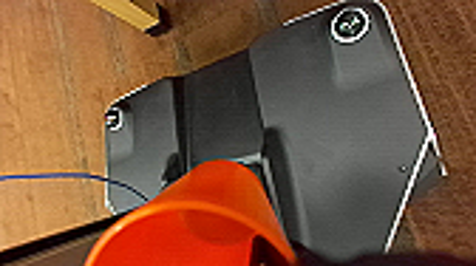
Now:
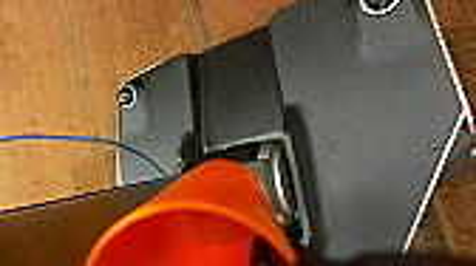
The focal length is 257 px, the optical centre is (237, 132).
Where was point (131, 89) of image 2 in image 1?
[117, 111]
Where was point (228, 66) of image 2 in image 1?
[211, 89]
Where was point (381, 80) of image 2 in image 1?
[353, 105]
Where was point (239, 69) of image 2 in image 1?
[222, 91]
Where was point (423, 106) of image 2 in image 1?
[392, 129]
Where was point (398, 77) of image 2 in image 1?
[368, 102]
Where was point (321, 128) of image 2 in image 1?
[299, 151]
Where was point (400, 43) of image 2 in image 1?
[370, 70]
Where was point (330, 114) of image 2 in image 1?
[307, 137]
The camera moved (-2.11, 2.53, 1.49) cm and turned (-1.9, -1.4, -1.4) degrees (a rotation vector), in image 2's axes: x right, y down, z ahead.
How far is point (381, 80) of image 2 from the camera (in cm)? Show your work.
Same point in image 1: (353, 105)
Lens distortion: small
With the camera's turn undone = (353, 105) rotated by (1.9, 1.4, 1.4) degrees = (362, 99)
Shift in x = 362 - 381 = -19 px
Pixels from centre = 362 - 237 = 125 px
Depth = (focal length · move right - pixels from centre · move ahead) / shift = (257 · (-2.11) - 125 · 1.49) / (-19) = (-542.27 - 186.25) / (-19) = -728.52 / (-19) = 38.3 cm
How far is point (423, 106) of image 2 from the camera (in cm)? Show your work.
Same point in image 1: (392, 129)
Lens distortion: small
With the camera's turn undone = (392, 129) rotated by (1.9, 1.4, 1.4) degrees = (401, 124)
Shift in x = 401 - 423 = -22 px
Pixels from centre = 401 - 237 = 164 px
Depth = (focal length · move right - pixels from centre · move ahead) / shift = (257 · (-2.11) - 164 · 1.49) / (-22) = (-542.27 - 244.36) / (-22) = -786.63 / (-22) = 35.8 cm
